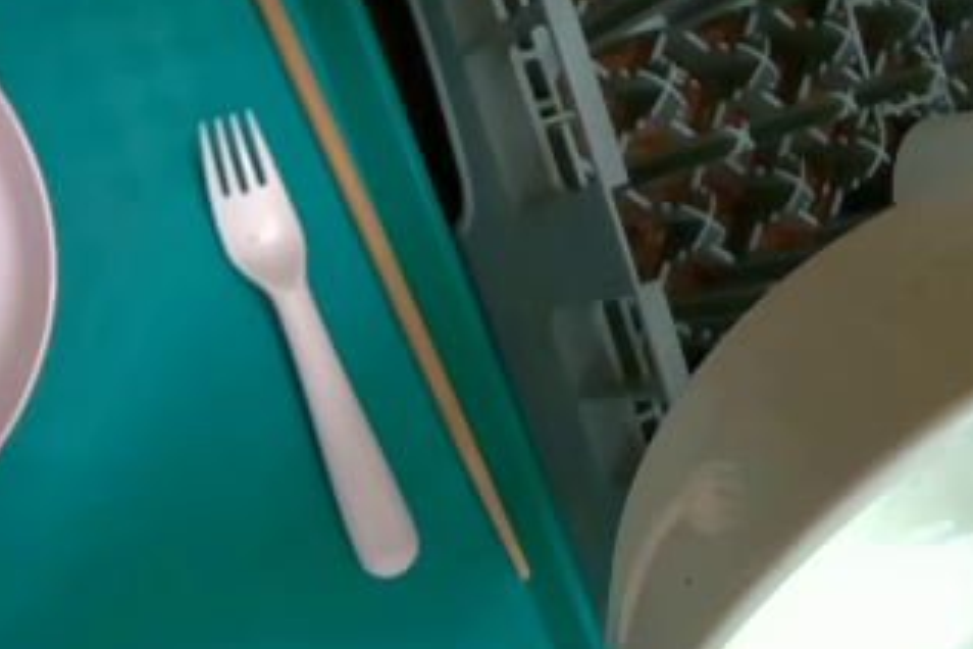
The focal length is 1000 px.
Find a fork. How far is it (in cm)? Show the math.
Location: (252, 209)
Endpoints: (219, 122), (391, 577)
Apparent size = sqrt((391 - 219)**2 + (577 - 122)**2) = 486 px
Physical size ~ 16.0 cm
Distance = focal length * physical size / apparent size = 1000 * 16.0 / 486 = 32.9 cm
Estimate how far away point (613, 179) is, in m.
0.28
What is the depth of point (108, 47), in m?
0.30
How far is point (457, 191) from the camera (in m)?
0.34
